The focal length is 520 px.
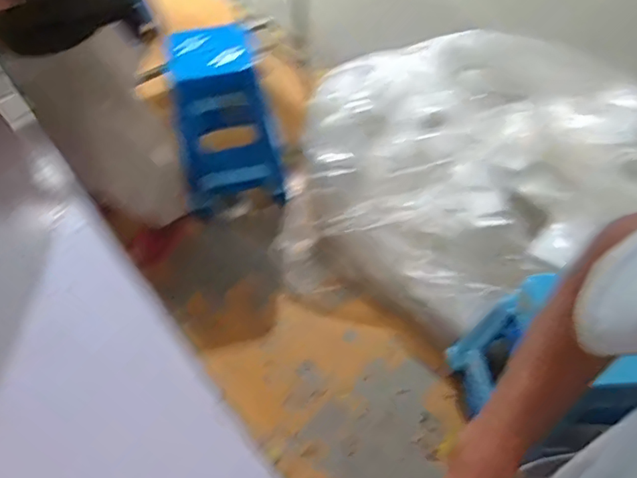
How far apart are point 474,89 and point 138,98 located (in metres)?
1.128

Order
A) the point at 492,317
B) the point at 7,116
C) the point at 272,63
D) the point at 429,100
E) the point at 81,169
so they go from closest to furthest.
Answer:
1. the point at 7,116
2. the point at 492,317
3. the point at 81,169
4. the point at 429,100
5. the point at 272,63

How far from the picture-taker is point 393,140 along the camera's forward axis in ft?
5.863

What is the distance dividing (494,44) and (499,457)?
65.07 inches

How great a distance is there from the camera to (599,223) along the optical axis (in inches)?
57.59

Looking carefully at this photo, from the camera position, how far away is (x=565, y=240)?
147.8 cm

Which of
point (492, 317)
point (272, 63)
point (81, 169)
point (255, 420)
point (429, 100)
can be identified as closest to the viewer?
point (492, 317)

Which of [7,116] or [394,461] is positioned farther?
[394,461]

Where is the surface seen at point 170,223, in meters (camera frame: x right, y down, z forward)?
(-0.543, -0.055, 1.916)

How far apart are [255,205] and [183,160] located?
326 millimetres

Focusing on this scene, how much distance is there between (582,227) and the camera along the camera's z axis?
57.32 inches

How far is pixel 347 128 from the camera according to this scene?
5.862 ft

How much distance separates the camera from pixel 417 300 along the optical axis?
65.79 inches

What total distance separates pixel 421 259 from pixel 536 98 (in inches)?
26.20

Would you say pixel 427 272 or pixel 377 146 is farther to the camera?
pixel 377 146

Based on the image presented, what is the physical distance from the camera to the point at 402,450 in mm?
1518

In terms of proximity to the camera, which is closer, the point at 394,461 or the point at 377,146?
the point at 394,461

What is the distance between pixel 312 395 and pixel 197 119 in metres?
0.995

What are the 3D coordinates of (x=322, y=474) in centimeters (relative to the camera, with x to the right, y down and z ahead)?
(1.2, 67.2, 148.4)

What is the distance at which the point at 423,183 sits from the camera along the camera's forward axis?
1651 millimetres

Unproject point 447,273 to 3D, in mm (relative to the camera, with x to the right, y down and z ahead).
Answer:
(403, 107, 1622)

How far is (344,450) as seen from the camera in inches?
60.22

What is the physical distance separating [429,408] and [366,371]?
8.82 inches
